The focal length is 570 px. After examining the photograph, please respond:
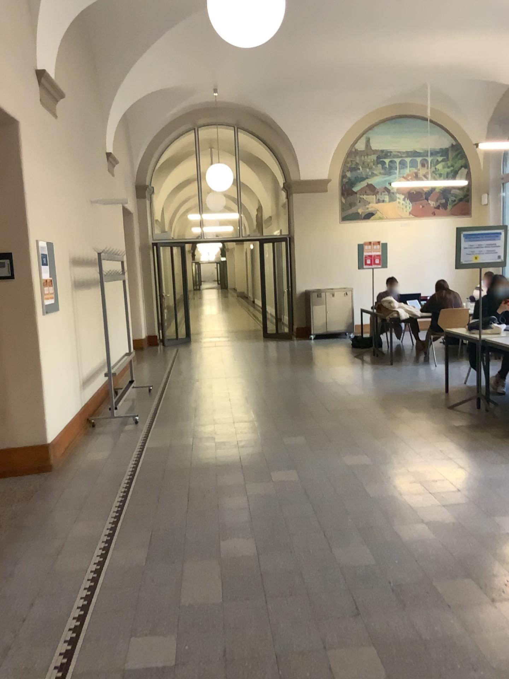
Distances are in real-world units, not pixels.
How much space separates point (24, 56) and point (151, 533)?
143 inches

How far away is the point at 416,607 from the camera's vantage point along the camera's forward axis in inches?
98.1

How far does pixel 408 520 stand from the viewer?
3.31 m

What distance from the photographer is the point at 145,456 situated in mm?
4609

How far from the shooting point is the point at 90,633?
95.1 inches

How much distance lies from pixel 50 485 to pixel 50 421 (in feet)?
2.60

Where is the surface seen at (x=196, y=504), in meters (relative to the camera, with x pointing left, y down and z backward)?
(0.37, 1.11, -3.67)

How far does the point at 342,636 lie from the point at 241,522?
3.75 ft

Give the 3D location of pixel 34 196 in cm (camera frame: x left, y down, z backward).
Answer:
(181, -112, -468)

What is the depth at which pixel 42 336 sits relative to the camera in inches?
180

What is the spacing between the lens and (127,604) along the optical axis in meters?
2.61

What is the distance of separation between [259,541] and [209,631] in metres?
0.79

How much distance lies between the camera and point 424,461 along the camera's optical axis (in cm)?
422

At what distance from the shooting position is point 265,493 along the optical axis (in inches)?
149

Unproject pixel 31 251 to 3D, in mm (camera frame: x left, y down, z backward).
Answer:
(1750, -632, -4465)

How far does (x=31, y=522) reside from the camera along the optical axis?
3508 mm

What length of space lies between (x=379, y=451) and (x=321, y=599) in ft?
6.75

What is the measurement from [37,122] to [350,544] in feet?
13.7
